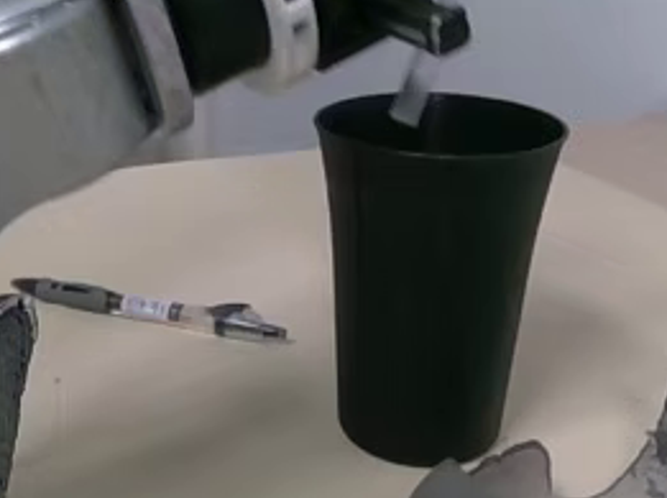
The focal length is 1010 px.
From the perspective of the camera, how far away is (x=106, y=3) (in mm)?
242

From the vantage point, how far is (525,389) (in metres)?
0.398

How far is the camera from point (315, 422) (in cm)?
37.6

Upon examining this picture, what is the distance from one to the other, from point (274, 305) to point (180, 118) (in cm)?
21.4

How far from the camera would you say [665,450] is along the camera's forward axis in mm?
347

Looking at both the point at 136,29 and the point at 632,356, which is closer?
the point at 136,29

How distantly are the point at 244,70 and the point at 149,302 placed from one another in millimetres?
207

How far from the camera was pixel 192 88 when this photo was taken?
10.45 inches

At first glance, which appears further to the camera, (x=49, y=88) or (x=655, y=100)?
(x=655, y=100)

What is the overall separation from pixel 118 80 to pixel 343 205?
0.091 metres

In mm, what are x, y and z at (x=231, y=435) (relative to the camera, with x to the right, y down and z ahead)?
(-37, 68, 365)

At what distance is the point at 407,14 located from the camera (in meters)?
0.268

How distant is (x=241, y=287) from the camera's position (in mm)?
482

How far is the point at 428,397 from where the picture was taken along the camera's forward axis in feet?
1.118

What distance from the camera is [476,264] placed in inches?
12.65

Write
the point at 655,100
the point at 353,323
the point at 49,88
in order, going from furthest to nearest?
the point at 655,100
the point at 353,323
the point at 49,88

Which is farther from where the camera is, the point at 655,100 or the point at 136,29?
the point at 655,100

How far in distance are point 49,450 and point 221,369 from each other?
0.084 m

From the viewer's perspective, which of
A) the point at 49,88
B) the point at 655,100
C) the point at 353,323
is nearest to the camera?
the point at 49,88

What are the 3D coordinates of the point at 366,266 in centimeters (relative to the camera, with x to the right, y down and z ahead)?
(1.0, 0.6, 32.2)

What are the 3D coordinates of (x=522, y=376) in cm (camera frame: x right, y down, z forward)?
(7.5, 5.1, 40.7)

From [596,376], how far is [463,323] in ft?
0.336

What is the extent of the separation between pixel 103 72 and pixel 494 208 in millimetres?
128
